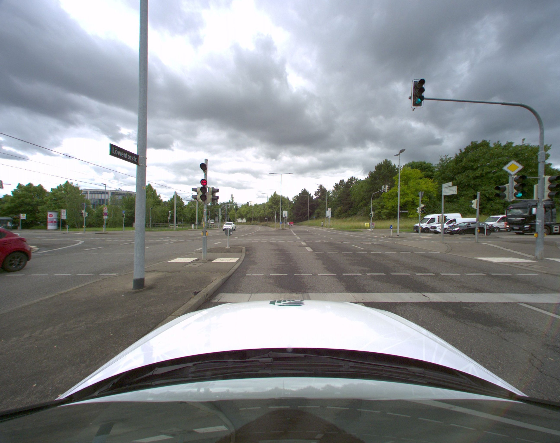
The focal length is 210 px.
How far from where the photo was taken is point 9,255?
6517mm

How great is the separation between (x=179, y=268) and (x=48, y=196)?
7915cm

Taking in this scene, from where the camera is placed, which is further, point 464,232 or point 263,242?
point 464,232

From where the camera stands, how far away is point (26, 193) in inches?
2049

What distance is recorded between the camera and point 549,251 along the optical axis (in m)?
9.83

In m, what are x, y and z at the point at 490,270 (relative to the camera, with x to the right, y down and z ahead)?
(6.21, 1.48, 6.29)

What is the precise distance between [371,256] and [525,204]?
25.3 m

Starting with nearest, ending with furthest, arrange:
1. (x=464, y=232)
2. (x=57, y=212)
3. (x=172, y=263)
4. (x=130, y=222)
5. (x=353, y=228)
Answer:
(x=172, y=263)
(x=464, y=232)
(x=353, y=228)
(x=57, y=212)
(x=130, y=222)

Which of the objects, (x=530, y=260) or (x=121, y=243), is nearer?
(x=530, y=260)

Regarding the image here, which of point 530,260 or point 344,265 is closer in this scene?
point 344,265

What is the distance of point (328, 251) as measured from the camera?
10.4 m

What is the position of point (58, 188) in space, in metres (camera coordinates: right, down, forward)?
(-57.33, -8.05, 53.37)

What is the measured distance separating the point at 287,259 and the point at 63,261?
29.9 ft

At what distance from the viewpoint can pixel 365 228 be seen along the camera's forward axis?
37.8 metres

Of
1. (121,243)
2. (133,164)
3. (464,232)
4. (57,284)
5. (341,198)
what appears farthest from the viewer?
(341,198)

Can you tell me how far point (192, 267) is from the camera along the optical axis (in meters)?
6.74

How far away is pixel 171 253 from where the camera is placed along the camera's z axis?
33.8ft

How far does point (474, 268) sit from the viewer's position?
6.60 meters

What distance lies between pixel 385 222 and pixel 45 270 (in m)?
47.3

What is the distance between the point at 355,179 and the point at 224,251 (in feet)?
219

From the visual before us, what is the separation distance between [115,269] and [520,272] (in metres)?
12.4

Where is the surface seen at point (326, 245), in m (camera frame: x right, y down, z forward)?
(2.63, 1.54, 12.87)

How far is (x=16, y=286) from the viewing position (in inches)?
203
